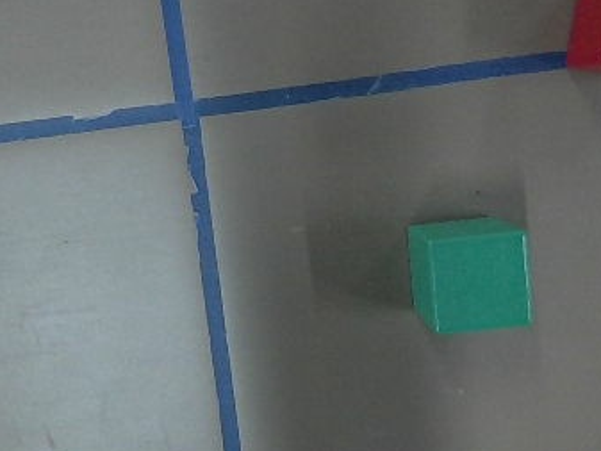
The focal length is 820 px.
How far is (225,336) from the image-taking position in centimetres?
47.3

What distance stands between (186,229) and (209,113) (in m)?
0.066

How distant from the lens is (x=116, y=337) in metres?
0.467

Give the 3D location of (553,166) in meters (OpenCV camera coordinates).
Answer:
(0.138, -0.033, 0.474)

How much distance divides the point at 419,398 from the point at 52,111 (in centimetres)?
26.6

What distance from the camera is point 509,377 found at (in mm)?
492

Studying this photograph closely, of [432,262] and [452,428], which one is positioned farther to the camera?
[452,428]

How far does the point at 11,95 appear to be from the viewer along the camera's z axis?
0.438 m

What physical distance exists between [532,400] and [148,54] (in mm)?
294

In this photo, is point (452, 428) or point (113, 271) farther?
point (452, 428)

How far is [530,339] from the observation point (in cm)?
48.9

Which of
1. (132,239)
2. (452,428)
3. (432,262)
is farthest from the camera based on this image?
(452,428)

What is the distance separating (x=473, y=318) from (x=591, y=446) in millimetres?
135

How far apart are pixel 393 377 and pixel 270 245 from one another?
0.345 feet

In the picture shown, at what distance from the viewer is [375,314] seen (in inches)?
18.84

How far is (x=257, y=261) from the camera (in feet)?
1.532

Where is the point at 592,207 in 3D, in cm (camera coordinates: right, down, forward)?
(16.1, -1.0, 48.0)

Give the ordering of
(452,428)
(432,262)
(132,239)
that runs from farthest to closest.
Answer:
(452,428) > (132,239) > (432,262)

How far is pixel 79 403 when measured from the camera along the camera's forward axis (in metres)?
0.471

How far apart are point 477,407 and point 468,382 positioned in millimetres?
16

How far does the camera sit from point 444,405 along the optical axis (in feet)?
1.612

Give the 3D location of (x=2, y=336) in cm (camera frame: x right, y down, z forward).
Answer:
(-17.1, 6.4, 46.0)
